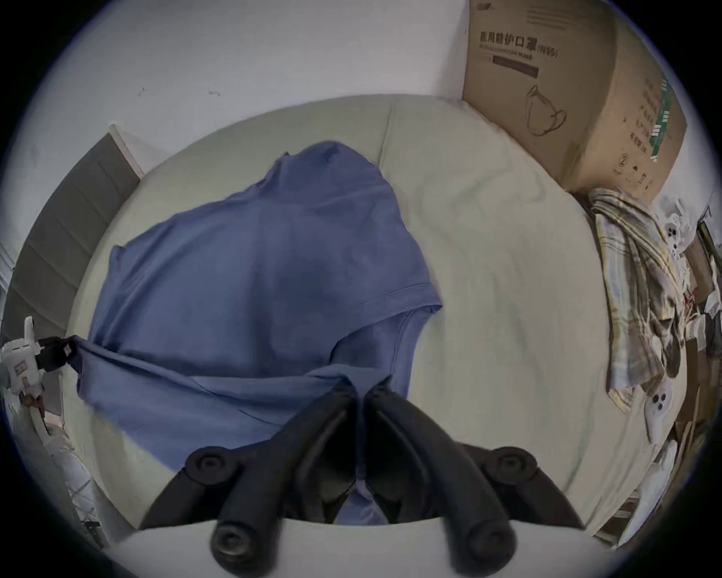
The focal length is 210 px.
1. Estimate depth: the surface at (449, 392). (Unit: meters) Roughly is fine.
Roughly 0.14 m.
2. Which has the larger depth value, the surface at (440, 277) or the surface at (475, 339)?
The surface at (440, 277).
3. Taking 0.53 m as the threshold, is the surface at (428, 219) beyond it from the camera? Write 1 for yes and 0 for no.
0
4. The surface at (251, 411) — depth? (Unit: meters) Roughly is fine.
Roughly 0.13 m.
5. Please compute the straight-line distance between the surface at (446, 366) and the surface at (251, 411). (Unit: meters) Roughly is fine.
Roughly 0.16 m.
